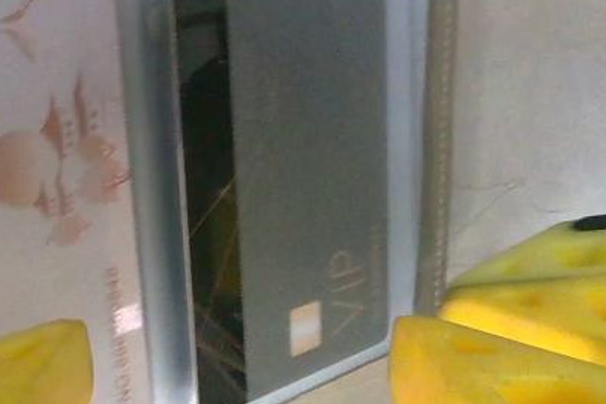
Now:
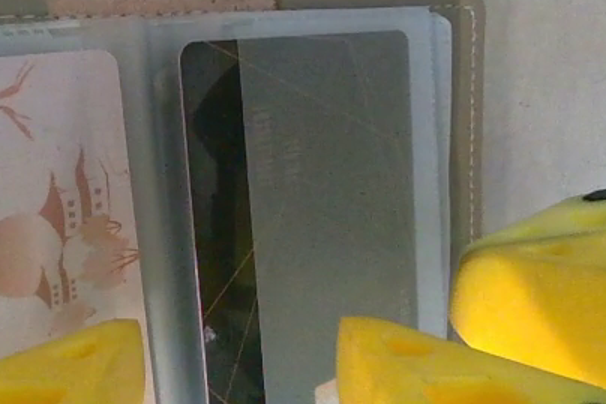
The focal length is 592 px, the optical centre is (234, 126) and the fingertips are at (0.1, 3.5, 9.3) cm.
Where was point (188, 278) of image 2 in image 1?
[175, 201]
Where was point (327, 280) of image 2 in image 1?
[305, 210]
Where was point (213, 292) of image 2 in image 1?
[199, 212]
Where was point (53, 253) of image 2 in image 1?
[51, 168]
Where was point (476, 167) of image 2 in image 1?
[448, 119]
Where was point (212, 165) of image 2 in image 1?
[200, 97]
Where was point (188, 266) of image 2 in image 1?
[175, 190]
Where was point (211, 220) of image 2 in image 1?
[198, 148]
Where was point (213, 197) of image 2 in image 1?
[200, 127]
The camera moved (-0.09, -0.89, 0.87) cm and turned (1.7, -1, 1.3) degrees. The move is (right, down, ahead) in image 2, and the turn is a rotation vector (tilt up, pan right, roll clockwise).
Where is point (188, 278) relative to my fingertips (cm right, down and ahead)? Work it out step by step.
Same point in image 1: (175, 201)
Lens distortion: small
With the camera's turn undone = (175, 201) rotated by (-1.7, 1, -1.3) degrees = (187, 220)
Parallax in y = 220 - 278 = -58 px
Pixels from centre = 220 - 126 = 94 px
Depth = (focal length * move down - pixels from centre * move ahead) / parallax = (592 * (-0.89) - 94 * 0.87) / (-58) = (-526.88 - 81.78) / (-58) = -608.66 / (-58) = 10.5 cm
Right of the camera = (x - centre x) * depth / focal length = (188 - 234) * 10.5 / 592 = -0.8 cm
Down from the camera = (y - centre y) * depth / focal length = (278 - 126) * 10.5 / 592 = 2.7 cm
Offset = (right, down, depth) - fingertips = (-0.8, 2.7, 10.5) - (0.1, 3.5, 9.3) = (-0.9, -0.8, 1.2) cm
If I closed now, would that point be between the fingertips? maybe
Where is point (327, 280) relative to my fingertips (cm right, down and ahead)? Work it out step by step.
Same point in image 1: (305, 210)
Lens distortion: small
With the camera's turn undone = (305, 210) rotated by (-1.7, 1, -1.3) degrees = (318, 226)
Parallax in y = 226 - 280 = -54 px
Pixels from centre = 226 - 126 = 100 px
Depth = (focal length * move down - pixels from centre * move ahead) / parallax = (592 * (-0.89) - 100 * 0.87) / (-54) = (-526.88 - 87) / (-54) = -613.88 / (-54) = 11.4 cm
Right of the camera = (x - centre x) * depth / focal length = (327 - 234) * 11.4 / 592 = 1.8 cm
Down from the camera = (y - centre y) * depth / focal length = (280 - 126) * 11.4 / 592 = 3.0 cm
Offset = (right, down, depth) - fingertips = (1.8, 3.0, 11.4) - (0.1, 3.5, 9.3) = (1.7, -0.5, 2.1) cm
If I closed now, would that point be between the fingertips? no
